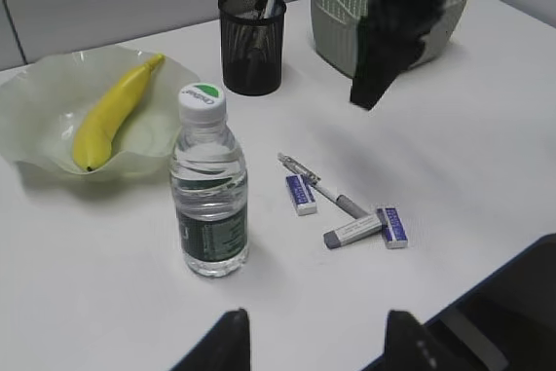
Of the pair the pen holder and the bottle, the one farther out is the pen holder.
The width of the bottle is 0.06m.
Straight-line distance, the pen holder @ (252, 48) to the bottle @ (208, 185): 0.29m.
